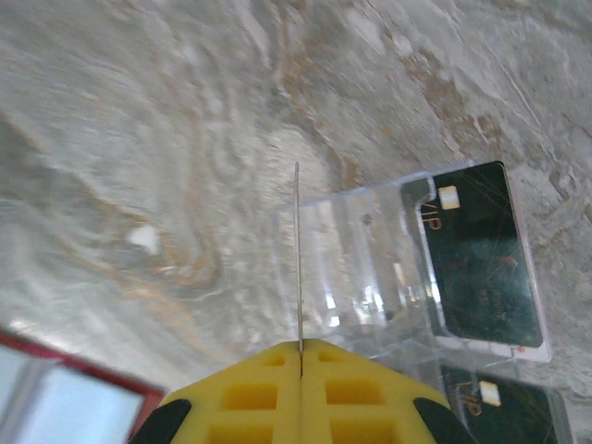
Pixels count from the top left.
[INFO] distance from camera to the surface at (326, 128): 264 millimeters
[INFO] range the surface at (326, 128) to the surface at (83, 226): 184 millimeters
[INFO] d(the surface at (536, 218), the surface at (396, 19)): 188 millimeters
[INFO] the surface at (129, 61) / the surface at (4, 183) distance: 118 millimeters
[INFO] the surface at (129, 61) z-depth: 249 millimeters
